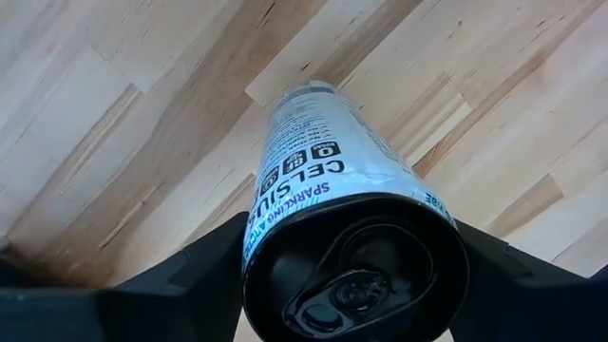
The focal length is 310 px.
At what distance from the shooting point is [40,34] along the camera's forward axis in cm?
18.5

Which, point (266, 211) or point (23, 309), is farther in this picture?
point (266, 211)

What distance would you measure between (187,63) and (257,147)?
0.237ft

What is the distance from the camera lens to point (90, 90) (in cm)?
19.8

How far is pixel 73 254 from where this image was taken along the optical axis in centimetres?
23.0

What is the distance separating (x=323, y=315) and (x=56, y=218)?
0.233m

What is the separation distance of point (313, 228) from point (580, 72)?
286 millimetres

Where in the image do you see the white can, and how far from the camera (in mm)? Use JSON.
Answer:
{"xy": [323, 180], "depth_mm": 73}

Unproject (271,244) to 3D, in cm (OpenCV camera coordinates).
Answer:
(-0.8, 1.6, 7.1)

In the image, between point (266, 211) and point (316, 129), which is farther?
point (316, 129)

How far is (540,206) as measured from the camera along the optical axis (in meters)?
0.273

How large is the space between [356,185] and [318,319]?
0.037 m

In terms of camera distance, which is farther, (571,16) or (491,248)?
(571,16)

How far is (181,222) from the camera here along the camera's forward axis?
234mm

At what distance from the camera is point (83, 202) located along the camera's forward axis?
219 mm

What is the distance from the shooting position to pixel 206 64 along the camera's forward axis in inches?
7.96

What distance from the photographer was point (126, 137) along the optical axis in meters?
0.210

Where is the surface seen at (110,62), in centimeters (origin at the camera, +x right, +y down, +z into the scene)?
(-12.4, -7.1, 19.4)
